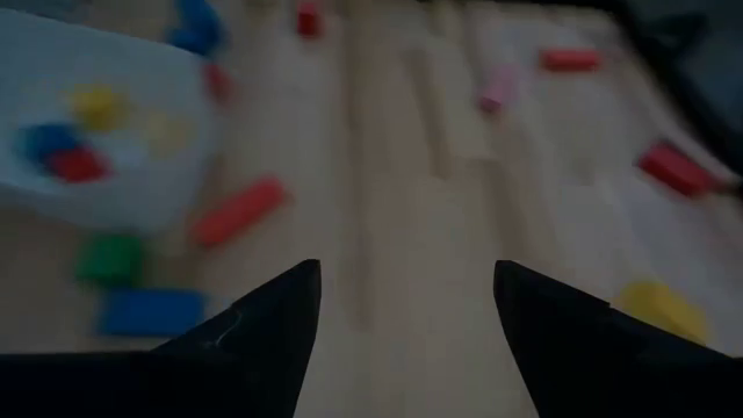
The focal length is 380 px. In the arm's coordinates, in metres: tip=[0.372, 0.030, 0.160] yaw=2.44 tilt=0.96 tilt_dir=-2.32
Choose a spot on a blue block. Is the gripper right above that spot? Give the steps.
Blue block: at (145, 312)
Spot straight below the gripper: (372, 384)
Gap right in the image ~ -0.153 m
Gap up in the image ~ 0.038 m
Image right, in the arm's axes = (cos(yaw), sin(yaw)) = (cos(2.44), sin(2.44)) = (-0.764, 0.645)
Image up, in the arm's axes = (-sin(yaw), cos(yaw)) = (-0.645, -0.764)
Move = gap right * image right + gap up * image up = -0.153 * (-0.764, 0.645) + 0.038 * (-0.645, -0.764) = (0.092, -0.128) m
Goal = tip + move = (0.372, 0.030) + (0.092, -0.128) = (0.464, -0.098) m
Length of the move = sqrt(0.092**2 + (-0.128)**2) = 0.158 m
Lined up (within 0.02 m)? 0.158 >= 0.02, so no
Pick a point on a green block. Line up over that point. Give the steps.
Green block: at (112, 262)
Spot straight below the gripper: (372, 384)
Gap right in the image ~ -0.178 m
Gap up in the image ~ 0.066 m
Image right, in the arm's axes = (cos(yaw), sin(yaw)) = (cos(2.44), sin(2.44)) = (-0.764, 0.645)
Image up, in the arm's axes = (-sin(yaw), cos(yaw)) = (-0.645, -0.764)
Move = gap right * image right + gap up * image up = -0.178 * (-0.764, 0.645) + 0.066 * (-0.645, -0.764) = (0.093, -0.165) m
Goal = tip + move = (0.372, 0.030) + (0.093, -0.165) = (0.465, -0.135) m
Length of the move = sqrt(0.093**2 + (-0.165)**2) = 0.189 m
Already lined up (within 0.02 m)? 0.189 >= 0.02, so no
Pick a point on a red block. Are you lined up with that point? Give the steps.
Red block: at (259, 199)
Spot straight below the gripper: (372, 384)
Gap right in the image ~ -0.094 m
Gap up in the image ~ 0.136 m
Image right, in the arm's axes = (cos(yaw), sin(yaw)) = (cos(2.44), sin(2.44)) = (-0.764, 0.645)
Image up, in the arm's axes = (-sin(yaw), cos(yaw)) = (-0.645, -0.764)
Move = gap right * image right + gap up * image up = -0.094 * (-0.764, 0.645) + 0.136 * (-0.645, -0.764) = (-0.016, -0.165) m
Goal = tip + move = (0.372, 0.030) + (-0.016, -0.165) = (0.356, -0.135) m
Length of the move = sqrt((-0.016)**2 + (-0.165)**2) = 0.166 m
Lined up (within 0.02 m)? 0.166 >= 0.02, so no
